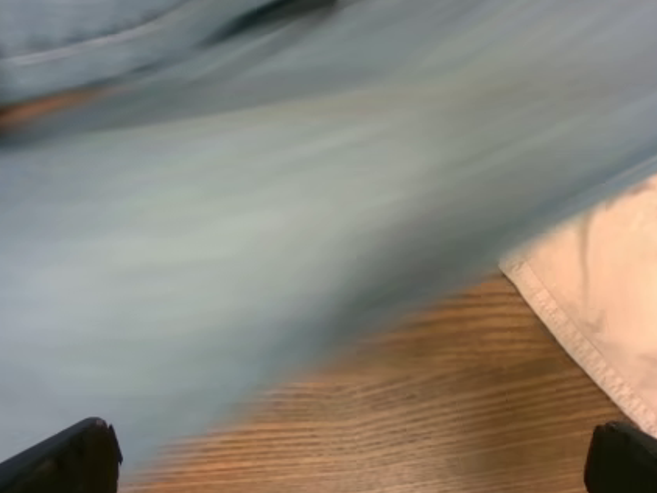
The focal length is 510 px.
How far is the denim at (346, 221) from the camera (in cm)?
26.5
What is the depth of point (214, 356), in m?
0.278
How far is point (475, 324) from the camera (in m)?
0.262
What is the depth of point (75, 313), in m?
0.284
